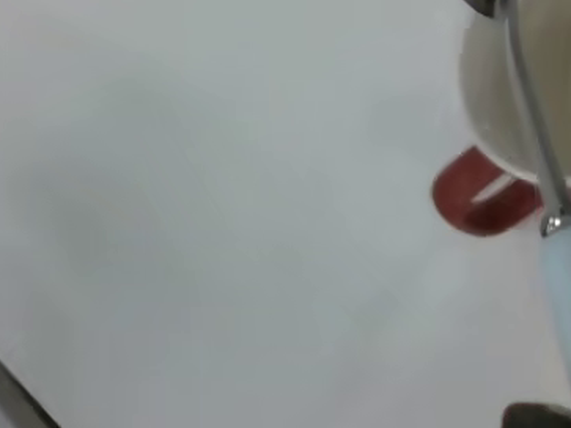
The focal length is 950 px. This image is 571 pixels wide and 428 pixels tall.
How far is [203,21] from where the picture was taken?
0.513m

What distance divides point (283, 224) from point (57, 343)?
20.3cm

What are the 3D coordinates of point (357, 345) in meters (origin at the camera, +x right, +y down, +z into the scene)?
(0.033, 0.061, 0.443)

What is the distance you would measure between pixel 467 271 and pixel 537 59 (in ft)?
0.388

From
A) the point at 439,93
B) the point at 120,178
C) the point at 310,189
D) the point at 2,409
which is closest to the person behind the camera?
the point at 439,93

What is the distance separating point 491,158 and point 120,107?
30.9cm

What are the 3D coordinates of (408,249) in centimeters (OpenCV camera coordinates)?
(5.4, 1.6, 42.6)

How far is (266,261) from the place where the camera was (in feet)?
1.578

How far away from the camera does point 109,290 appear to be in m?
0.563

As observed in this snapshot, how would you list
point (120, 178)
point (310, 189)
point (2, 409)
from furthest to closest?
point (2, 409), point (120, 178), point (310, 189)

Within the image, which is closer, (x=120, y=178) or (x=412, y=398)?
(x=412, y=398)

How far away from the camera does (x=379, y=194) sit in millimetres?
436

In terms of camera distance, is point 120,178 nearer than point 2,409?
Yes

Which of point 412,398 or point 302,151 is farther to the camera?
point 302,151

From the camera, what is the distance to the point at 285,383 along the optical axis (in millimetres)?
472

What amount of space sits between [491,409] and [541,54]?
15.6cm

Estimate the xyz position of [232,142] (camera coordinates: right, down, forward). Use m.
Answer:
(-0.028, -0.037, 0.498)

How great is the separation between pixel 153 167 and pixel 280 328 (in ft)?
0.417

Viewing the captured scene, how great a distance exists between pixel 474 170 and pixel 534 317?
0.089m

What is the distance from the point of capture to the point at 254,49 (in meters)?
0.489

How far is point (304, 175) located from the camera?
465 millimetres

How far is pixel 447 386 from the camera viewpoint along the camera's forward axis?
413 mm

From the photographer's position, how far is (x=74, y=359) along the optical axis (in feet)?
1.918
